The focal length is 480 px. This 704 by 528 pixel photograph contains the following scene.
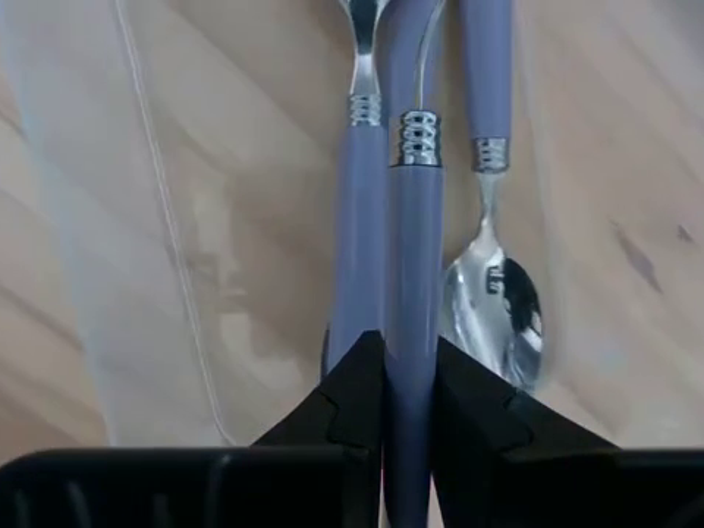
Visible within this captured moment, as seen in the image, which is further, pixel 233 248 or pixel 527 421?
pixel 233 248

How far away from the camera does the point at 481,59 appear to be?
15.1cm

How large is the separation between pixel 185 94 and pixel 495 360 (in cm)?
13.2

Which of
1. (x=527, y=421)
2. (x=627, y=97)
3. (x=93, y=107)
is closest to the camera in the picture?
(x=527, y=421)

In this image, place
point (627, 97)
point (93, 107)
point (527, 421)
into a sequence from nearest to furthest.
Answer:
point (527, 421)
point (93, 107)
point (627, 97)

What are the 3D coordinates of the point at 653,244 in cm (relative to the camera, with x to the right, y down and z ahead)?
(11.0, -0.7, 17.0)

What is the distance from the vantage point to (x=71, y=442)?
5.81 inches

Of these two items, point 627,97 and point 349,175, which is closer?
point 349,175

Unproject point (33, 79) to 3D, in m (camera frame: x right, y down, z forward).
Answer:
(-0.091, -0.053, 0.137)

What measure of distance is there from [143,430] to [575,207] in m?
0.162

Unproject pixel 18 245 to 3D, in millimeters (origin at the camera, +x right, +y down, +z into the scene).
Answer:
(-98, -5, 140)

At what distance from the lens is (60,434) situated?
0.147m

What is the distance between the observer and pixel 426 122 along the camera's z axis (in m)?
0.080

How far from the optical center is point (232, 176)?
14.7 centimetres

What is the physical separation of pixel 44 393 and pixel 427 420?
0.123 metres

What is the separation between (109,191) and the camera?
0.468ft

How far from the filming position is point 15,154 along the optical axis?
138 millimetres

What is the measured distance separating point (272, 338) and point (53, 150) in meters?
0.085

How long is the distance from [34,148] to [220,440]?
0.341ft

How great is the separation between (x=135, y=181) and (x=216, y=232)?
0.028 metres

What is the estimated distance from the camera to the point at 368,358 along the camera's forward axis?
8.8cm

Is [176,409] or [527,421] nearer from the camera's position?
[527,421]

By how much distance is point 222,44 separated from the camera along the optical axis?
144 millimetres
